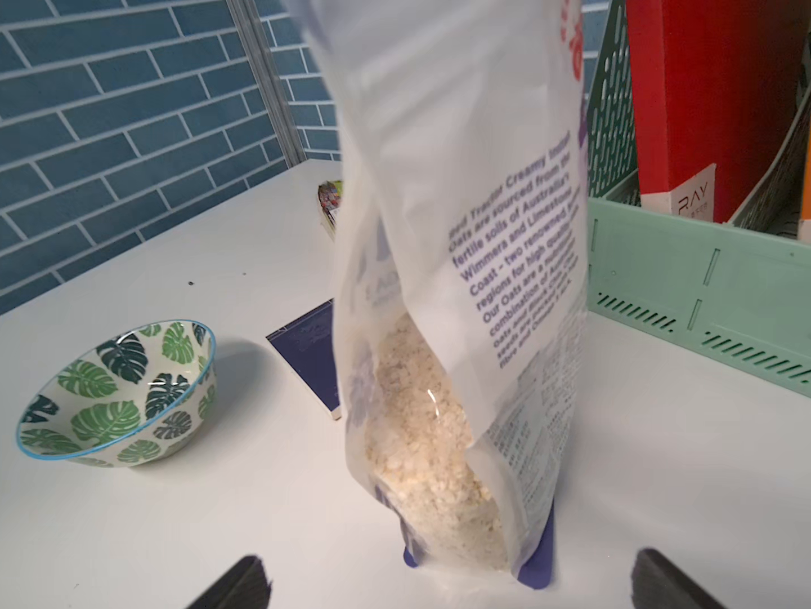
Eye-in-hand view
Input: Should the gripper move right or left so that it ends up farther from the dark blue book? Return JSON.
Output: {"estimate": "right"}
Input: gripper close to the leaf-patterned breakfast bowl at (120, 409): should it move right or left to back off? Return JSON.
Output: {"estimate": "right"}
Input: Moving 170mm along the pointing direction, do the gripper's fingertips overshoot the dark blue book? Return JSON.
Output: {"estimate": false}
